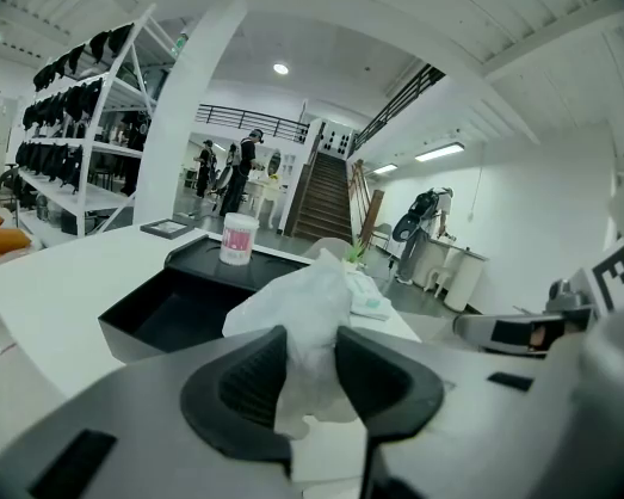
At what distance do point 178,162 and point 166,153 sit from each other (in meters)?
0.129

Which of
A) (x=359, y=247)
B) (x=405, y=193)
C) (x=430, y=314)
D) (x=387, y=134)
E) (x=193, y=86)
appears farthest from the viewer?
(x=405, y=193)

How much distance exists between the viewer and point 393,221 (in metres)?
4.482

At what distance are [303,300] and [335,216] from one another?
4.116 meters

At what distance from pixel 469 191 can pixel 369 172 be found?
3.163 metres

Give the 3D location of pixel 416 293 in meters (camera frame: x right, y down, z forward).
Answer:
(1.464, 0.623, 2.297)

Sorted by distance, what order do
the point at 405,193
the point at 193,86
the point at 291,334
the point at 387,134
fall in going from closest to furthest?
the point at 291,334 < the point at 193,86 < the point at 387,134 < the point at 405,193

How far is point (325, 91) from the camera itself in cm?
441.4

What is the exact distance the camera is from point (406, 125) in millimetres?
2633

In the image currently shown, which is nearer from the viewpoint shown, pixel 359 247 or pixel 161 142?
pixel 359 247

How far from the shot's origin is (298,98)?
4582mm

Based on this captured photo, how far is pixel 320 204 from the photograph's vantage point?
13.767ft

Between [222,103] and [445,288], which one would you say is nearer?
[445,288]

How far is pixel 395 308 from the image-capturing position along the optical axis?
1.699 metres

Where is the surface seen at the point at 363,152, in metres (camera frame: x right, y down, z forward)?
(1.477, -2.775, 4.637)

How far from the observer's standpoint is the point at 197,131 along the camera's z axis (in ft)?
14.378

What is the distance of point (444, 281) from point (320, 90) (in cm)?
603.7

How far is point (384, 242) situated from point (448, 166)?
233.5cm

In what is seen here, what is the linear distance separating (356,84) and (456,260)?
558.9cm

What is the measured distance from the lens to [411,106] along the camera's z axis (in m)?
2.336

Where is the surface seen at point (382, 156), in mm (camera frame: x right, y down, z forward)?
(1901, -2473, 4308)

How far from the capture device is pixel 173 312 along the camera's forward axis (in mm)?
216
